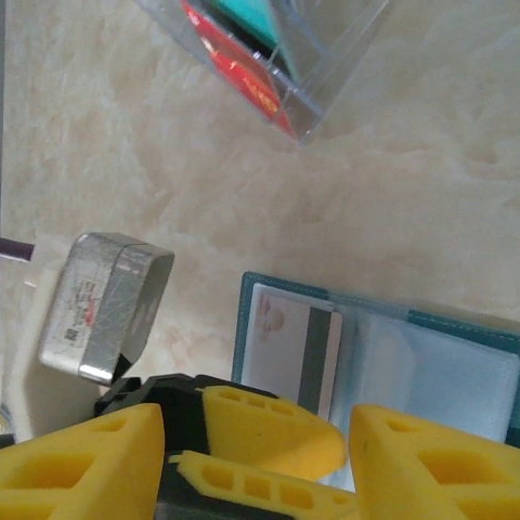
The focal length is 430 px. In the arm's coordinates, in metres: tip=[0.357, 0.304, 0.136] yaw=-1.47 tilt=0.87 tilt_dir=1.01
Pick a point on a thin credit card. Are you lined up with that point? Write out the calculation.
Thin credit card: pixel (294, 336)
Where the gripper would land, going straight down: (438, 357)
Offset right in the image ≈ -0.076 m
Offset up in the image ≈ 0.003 m
Image right, in the arm's axes = (cos(yaw), sin(yaw)) = (cos(-1.47), sin(-1.47)) = (0.101, -0.995)
Image up, in the arm's axes = (-sin(yaw), cos(yaw)) = (0.995, 0.101)
Move = offset right * image right + offset up * image up = -0.076 * (0.101, -0.995) + 0.003 * (0.995, 0.101) = (-0.005, 0.076) m
New position = tip + move = (0.357, 0.304) + (-0.005, 0.076) = (0.352, 0.380) m
Distance to move = sqrt((-0.005)^2 + 0.076^2) = 0.076 m
Lined up (within 0.02 m)? 0.076 >= 0.02, so no
